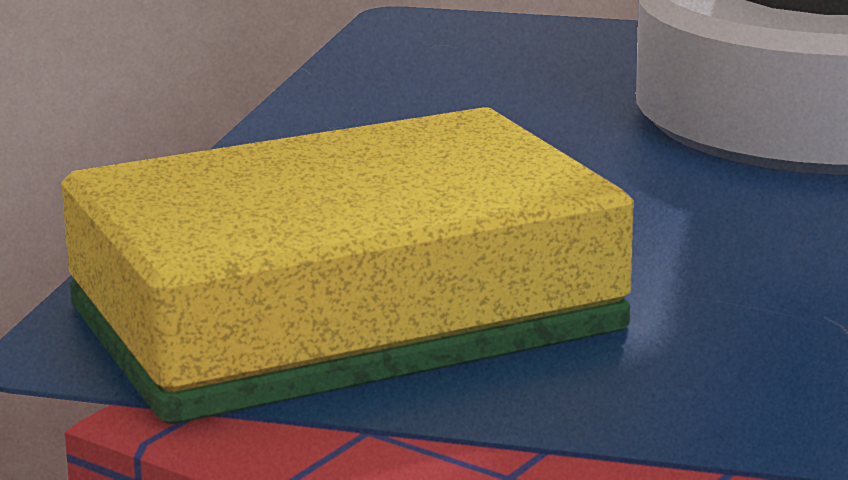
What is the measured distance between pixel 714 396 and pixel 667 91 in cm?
14.4

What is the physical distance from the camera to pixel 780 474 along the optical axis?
1.115 ft

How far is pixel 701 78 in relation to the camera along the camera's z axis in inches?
19.04

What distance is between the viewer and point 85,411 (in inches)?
28.20

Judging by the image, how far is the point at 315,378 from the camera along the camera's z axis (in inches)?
14.48

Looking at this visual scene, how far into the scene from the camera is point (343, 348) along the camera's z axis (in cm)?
36.8

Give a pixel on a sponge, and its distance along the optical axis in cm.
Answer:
(342,259), 36.2 cm

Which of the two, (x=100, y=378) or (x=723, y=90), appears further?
(x=723, y=90)

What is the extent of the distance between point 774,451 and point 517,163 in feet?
0.28

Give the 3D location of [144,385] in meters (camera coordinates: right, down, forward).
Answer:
(-0.051, 0.027, 0.365)

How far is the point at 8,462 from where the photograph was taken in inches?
27.13

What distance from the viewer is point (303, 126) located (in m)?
0.52

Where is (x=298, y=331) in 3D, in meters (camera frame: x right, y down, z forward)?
(-0.023, 0.017, 0.363)

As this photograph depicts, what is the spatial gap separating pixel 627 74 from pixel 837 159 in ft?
0.32

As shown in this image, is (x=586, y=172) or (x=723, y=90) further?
(x=723, y=90)

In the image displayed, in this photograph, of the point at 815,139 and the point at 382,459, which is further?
the point at 815,139

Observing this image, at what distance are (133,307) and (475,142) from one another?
88 millimetres

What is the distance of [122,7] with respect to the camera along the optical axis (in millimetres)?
688
